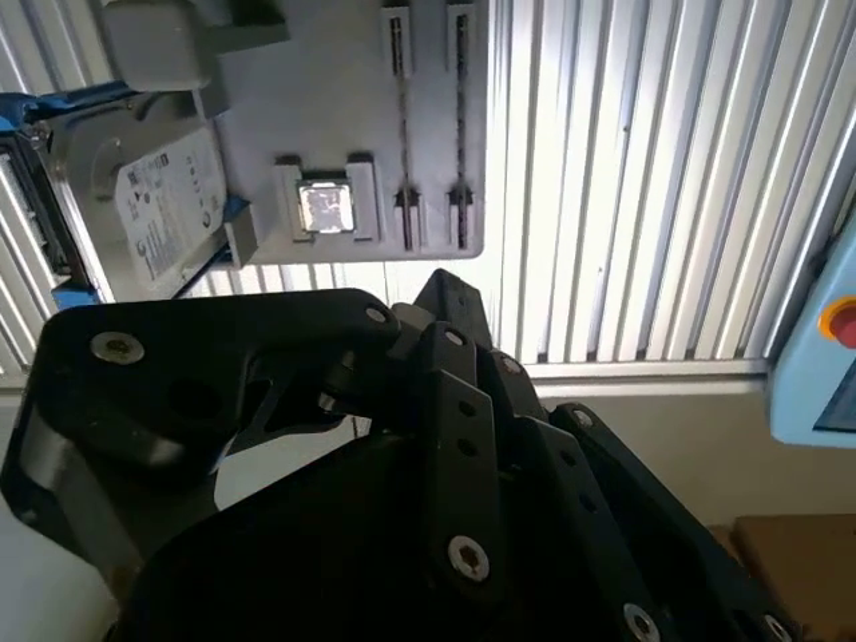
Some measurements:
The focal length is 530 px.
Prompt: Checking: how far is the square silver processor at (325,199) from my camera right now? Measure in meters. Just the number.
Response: 0.343

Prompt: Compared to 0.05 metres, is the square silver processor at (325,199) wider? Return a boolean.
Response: False

